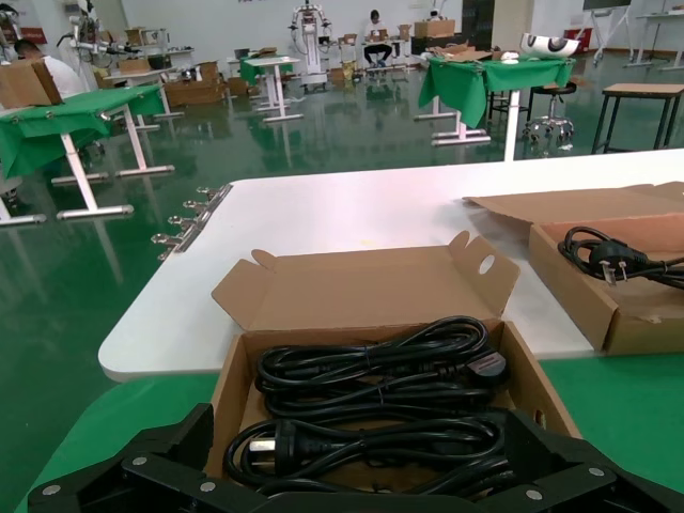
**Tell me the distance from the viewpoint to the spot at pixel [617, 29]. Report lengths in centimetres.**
534 centimetres or so.

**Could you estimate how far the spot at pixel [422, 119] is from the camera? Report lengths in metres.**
The depth is 4.42 metres.

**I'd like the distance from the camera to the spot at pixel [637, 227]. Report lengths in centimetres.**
Looks like 49 centimetres.

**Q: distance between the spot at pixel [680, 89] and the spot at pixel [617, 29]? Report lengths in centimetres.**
395 centimetres or so.

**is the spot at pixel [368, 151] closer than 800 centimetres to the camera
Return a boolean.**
true

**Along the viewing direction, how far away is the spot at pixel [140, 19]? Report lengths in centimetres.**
Looks like 591 centimetres.

